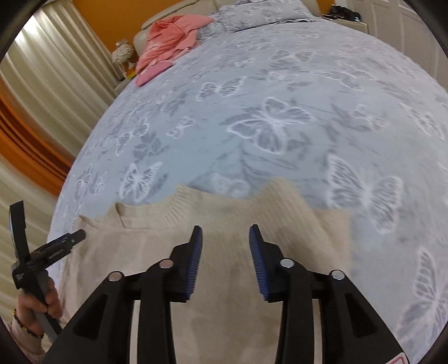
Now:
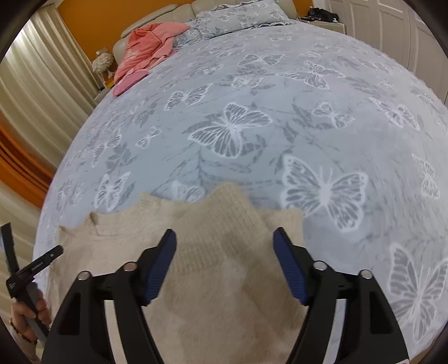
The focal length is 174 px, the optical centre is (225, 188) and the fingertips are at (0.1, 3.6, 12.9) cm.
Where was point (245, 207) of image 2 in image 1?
[300, 205]
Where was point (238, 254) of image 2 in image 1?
[293, 252]
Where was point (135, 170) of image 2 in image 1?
[167, 161]
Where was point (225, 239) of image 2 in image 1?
[279, 236]
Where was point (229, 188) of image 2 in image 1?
[282, 183]
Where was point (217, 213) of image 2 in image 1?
[269, 209]
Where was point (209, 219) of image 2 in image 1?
[260, 215]
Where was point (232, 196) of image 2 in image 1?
[286, 193]
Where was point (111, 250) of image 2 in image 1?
[140, 244]
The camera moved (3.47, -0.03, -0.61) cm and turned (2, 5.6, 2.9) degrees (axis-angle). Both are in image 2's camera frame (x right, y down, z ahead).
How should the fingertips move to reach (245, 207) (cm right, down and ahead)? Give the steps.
Match in image 1: (300, 205)
Lens distortion: too large to triangulate
Depth ≈ 15.0 cm
Right of the camera = (x − centre x) × depth ÷ focal length = (245 − 225) × 15.0 ÷ 174 = 1.7 cm
Down from the camera = (y − centre y) × depth ÷ focal length = (207 − 188) × 15.0 ÷ 174 = 1.6 cm
Offset = (right, down, depth) − fingertips = (1.7, 1.6, 15.0) − (0.1, 3.6, 12.9) = (1.6, -2.0, 2.1) cm
Would closing now pinch that exact spot? no
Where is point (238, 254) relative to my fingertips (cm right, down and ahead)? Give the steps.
Match in image 1: (293, 252)
Lens distortion: too large to triangulate
Depth ≈ 13.6 cm
Right of the camera ≈ 1.1 cm
Down from the camera ≈ 5.5 cm
Offset = (right, down, depth) − fingertips = (1.1, 5.5, 13.6) − (0.1, 3.6, 12.9) = (1.0, 1.9, 0.7) cm
Would closing now pinch that exact spot? no
